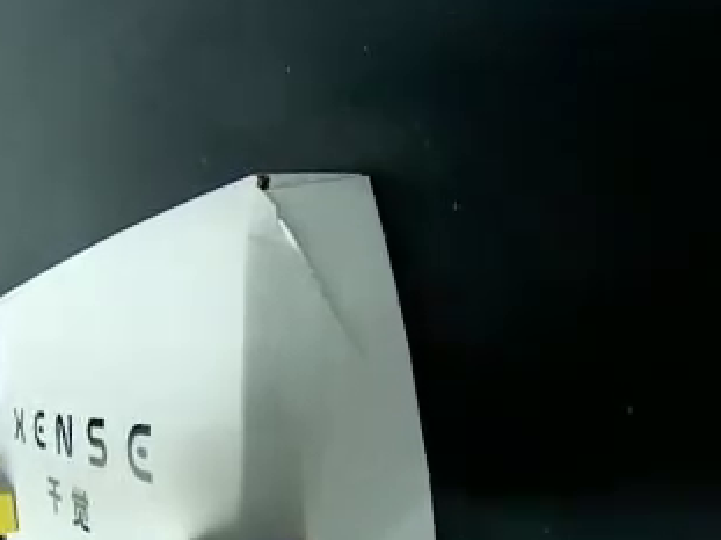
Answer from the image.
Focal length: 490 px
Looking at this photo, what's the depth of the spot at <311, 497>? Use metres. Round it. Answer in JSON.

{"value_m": 0.10}

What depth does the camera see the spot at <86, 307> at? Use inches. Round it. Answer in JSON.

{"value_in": 5}

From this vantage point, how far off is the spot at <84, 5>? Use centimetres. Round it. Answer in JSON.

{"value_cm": 19}

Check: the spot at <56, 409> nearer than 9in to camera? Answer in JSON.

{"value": true}

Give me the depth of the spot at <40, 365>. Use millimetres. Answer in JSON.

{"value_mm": 147}

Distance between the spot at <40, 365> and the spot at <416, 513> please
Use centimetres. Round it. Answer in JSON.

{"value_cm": 14}

